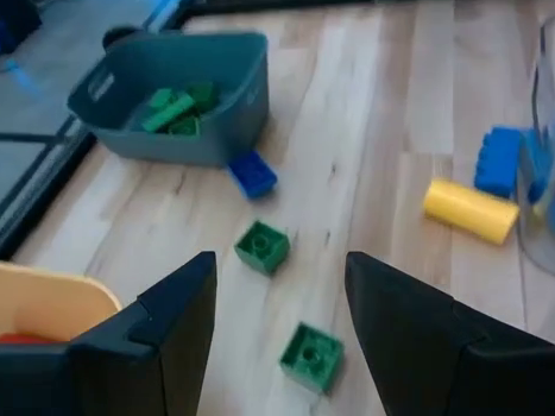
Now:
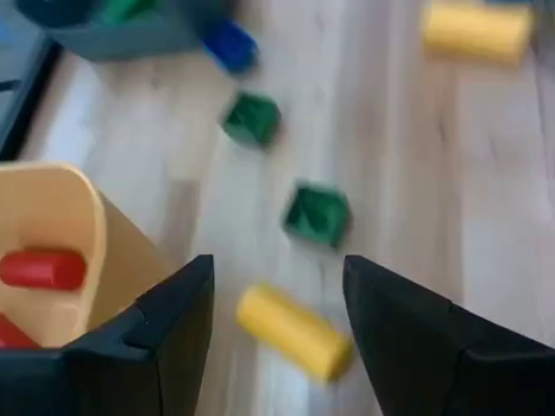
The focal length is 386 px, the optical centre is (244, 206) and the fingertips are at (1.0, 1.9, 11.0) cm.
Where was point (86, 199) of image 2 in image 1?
[100, 307]
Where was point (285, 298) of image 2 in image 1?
out of view
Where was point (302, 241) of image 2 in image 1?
[295, 382]
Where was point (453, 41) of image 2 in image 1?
[448, 212]
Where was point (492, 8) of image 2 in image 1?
[483, 194]
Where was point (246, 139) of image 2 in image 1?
[255, 266]
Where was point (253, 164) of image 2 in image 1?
[258, 289]
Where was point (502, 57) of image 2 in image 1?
[489, 235]
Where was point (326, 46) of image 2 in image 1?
[338, 193]
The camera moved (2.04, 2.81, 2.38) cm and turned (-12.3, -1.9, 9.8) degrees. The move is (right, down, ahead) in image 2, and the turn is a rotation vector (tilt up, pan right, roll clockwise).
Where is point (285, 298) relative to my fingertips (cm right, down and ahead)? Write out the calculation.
Match in image 1: out of view, so can't triangulate
Depth by eye ≈ 22.0 cm
Right of the camera = (x − centre x) × depth ÷ focal length = (285 − 244) × 22.0 ÷ 386 = 2.3 cm
Down from the camera = (y − centre y) × depth ÷ focal length = (298 − 206) × 22.0 ÷ 386 = 5.2 cm
From the fingertips = (right, down, depth) − fingertips = (2.3, 5.2, 22.0) − (1.0, 1.9, 11.0) = (1.3, 3.3, 11.0) cm
Is that point where the fingertips would close? no
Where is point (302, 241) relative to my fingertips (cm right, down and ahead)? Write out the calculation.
Match in image 1: (295, 382)
Lens distortion: small
Corrected for the turn = (295, 382) rotated by (12.3, 1.9, -9.8) degrees = (325, 279)
Parallax in y = 279 − 241 = 38 px
Pixels from centre = 279 − 206 = 73 px
Depth = (focal length × move down − pixels from centre × move ahead) ÷ parallax = (386 × 2.81 − 73 × 2.38) ÷ 38 = (1084.66 − 173.74) ÷ 38 = 910.92 ÷ 38 = 24.0 cm
Right of the camera = (x − centre x) × depth ÷ focal length = (302 − 244) × 24.0 ÷ 386 = 3.6 cm
Down from the camera = (y − centre y) × depth ÷ focal length = (241 − 206) × 24.0 ÷ 386 = 2.2 cm
From the fingertips = (right, down, depth) − fingertips = (3.6, 2.2, 24.0) − (1.0, 1.9, 11.0) = (2.6, 0.3, 13.0) cm
Is that point where the fingertips would close? no
